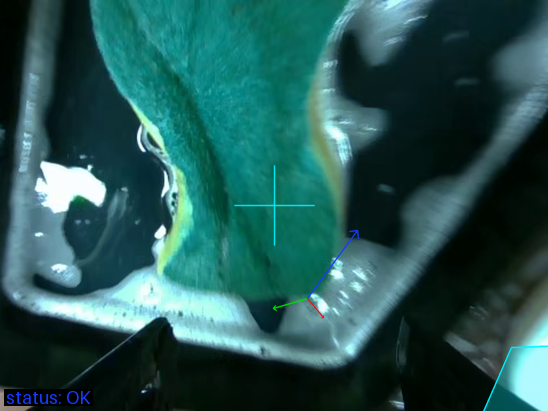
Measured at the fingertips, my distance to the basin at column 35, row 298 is 134 millimetres.
